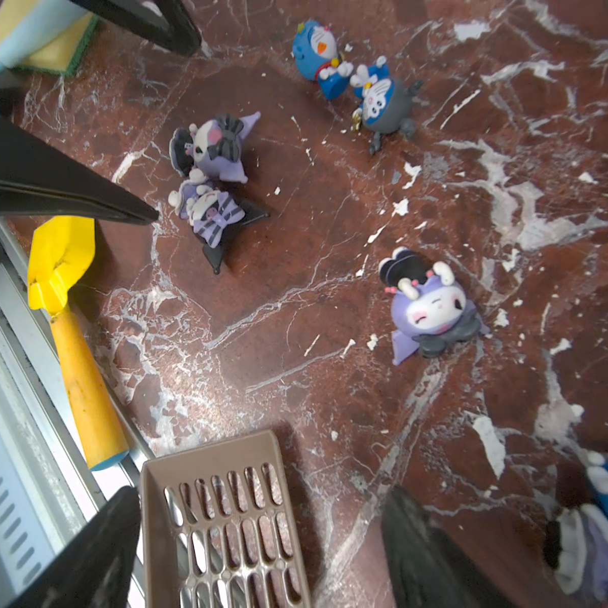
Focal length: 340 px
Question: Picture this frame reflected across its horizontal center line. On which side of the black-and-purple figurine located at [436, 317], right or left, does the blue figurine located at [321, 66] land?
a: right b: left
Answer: b: left

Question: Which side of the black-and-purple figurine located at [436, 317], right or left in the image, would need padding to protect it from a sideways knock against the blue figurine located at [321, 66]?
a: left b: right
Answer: a: left

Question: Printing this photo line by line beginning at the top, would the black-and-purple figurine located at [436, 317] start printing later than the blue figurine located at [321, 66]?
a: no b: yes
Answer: b: yes

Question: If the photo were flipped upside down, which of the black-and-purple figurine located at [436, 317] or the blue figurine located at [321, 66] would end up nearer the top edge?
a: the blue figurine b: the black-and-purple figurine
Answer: b: the black-and-purple figurine

